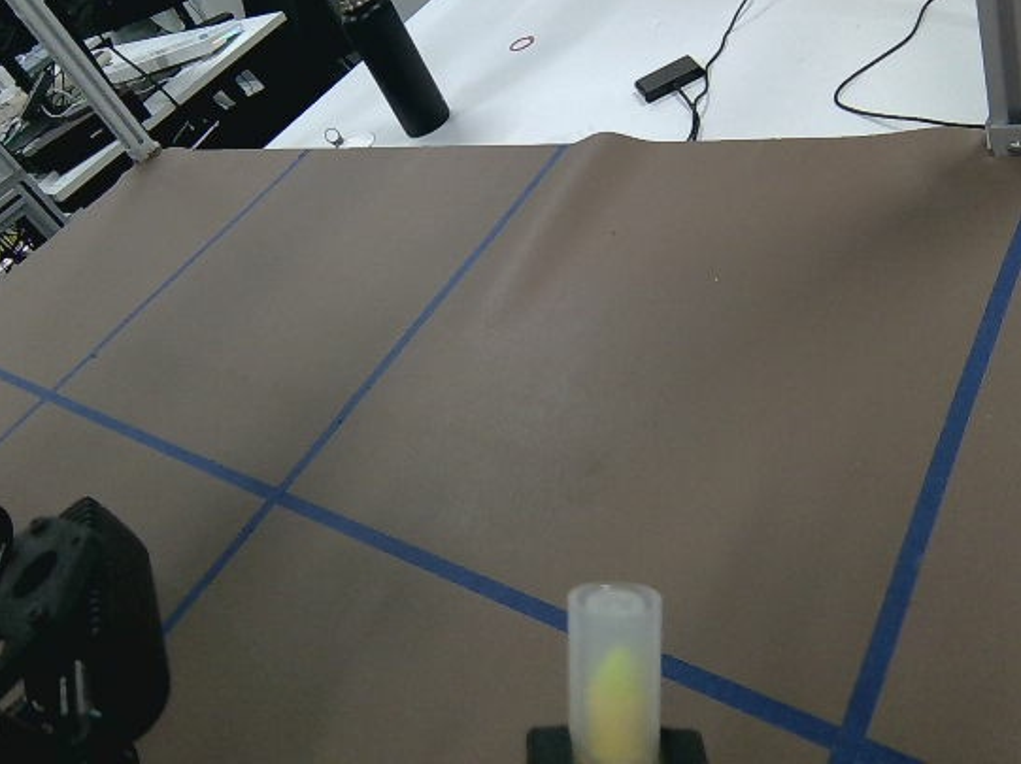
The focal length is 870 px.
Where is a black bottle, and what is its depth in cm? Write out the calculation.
Position in the image: (374, 27)
Endpoints: (367, 62), (410, 37)
Span in the image = √((410 - 367)² + (62 - 37)²) = 50 px
Physical span ≈ 6.5 cm
Distance = focal length · physical span / span in the image = 870 · 6.5 / 50 = 113.1 cm
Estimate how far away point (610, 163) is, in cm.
74.2
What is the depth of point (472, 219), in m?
0.769
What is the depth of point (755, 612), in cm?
40.0
